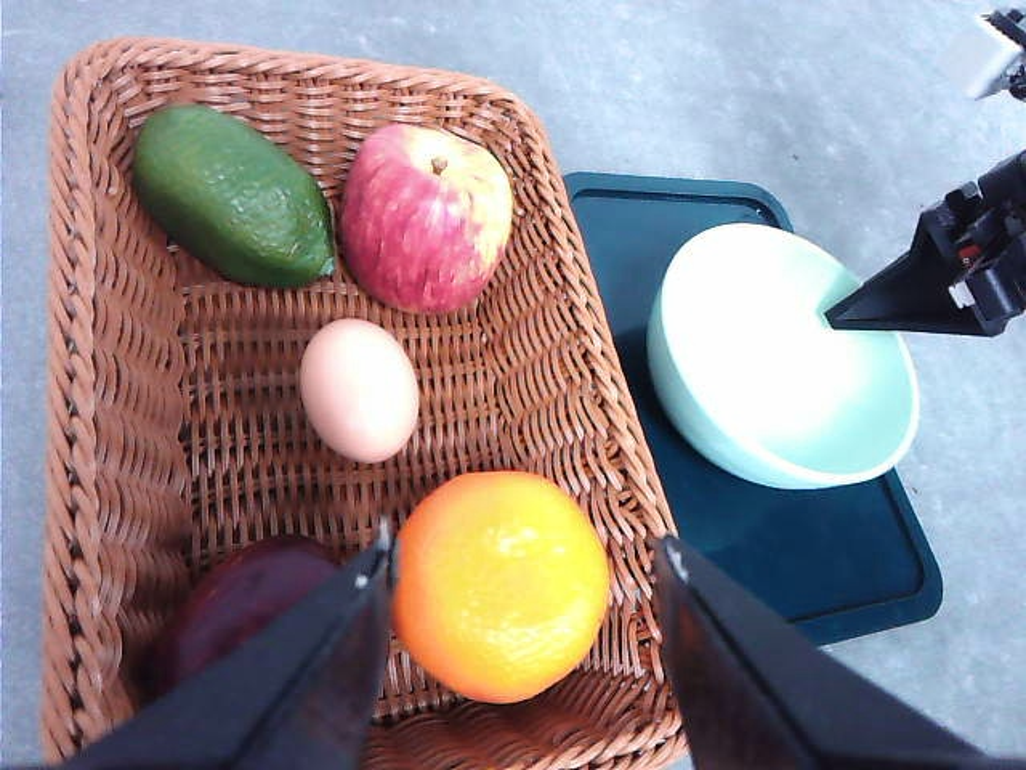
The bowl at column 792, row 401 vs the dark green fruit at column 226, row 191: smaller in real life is the dark green fruit.
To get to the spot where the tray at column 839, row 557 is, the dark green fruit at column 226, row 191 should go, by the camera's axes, 10.6 inches right, 6.3 inches down and 3.9 inches forward.
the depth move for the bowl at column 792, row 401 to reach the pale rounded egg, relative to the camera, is closer
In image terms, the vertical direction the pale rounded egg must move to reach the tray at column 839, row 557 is down.
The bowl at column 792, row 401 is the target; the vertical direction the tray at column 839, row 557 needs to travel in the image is up.
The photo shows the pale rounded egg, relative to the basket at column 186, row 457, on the right.
